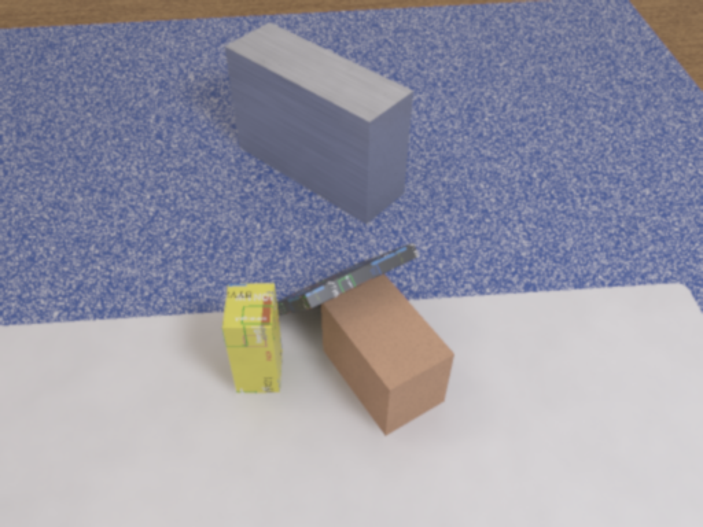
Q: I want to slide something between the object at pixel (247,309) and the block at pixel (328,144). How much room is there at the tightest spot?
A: 144 mm.
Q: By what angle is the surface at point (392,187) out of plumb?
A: 0 deg.
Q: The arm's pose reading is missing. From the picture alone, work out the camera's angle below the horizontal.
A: 48 deg.
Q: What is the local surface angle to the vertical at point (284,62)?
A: 90 deg.
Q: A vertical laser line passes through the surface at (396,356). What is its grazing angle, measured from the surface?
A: 90 deg.
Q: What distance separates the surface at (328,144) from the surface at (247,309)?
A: 185 mm.
